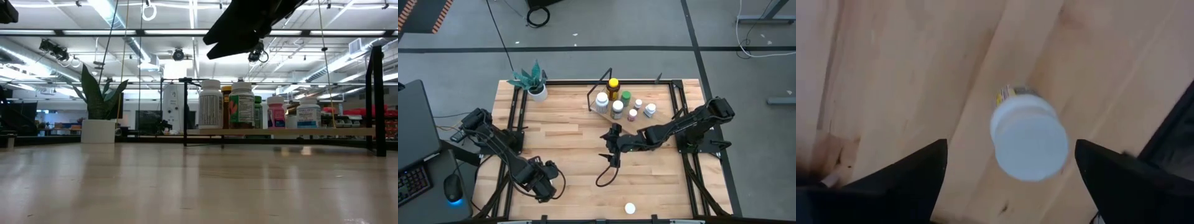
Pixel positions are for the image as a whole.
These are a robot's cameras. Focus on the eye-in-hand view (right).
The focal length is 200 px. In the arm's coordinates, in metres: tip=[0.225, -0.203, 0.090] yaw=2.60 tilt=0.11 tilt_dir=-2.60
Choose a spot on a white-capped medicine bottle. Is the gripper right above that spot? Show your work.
White-capped medicine bottle: pixel (1029, 137)
Spot straight below the gripper: (1013, 142)
Error right in the image ≈ 0.010 m
Error up in the image ≈ 0.003 m
Image right, in the arm's axes = (cos(yaw), sin(yaw)) = (cos(2.60), sin(2.60)) = (-0.857, 0.516)
Image up, in the arm's axes = (-sin(yaw), cos(yaw)) = (-0.516, -0.857)
Move = error right × image right + error up × image up = 0.010 × (-0.857, 0.516) + 0.003 × (-0.516, -0.857) = (-0.010, 0.003) m
New position = tip + move = (0.225, -0.203) + (-0.010, 0.003) = (0.215, -0.200) m
Distance to move = √((-0.010)² + 0.003²) = 0.010 m
Lined up (within 0.02 m)? 0.010 < 0.02, so yes
